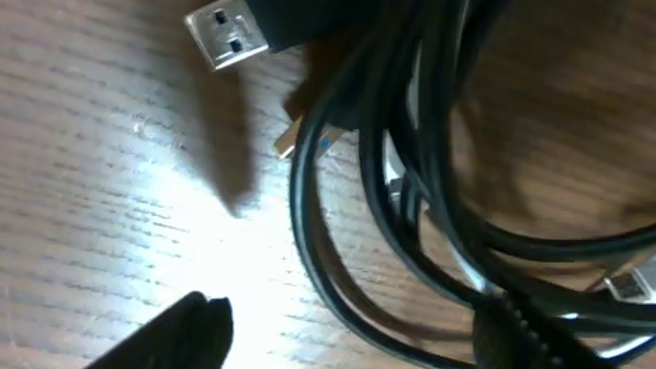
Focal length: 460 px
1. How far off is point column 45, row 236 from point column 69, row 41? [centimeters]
I get 5.0 cm.
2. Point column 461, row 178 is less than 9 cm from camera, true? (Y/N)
N
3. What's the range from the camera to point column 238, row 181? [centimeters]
About 11.0 cm from the camera.
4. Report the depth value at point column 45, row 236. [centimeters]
Approximately 11.4 cm.
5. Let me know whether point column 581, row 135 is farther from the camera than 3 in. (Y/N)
Y
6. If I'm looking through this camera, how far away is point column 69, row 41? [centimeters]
Around 9.2 cm.
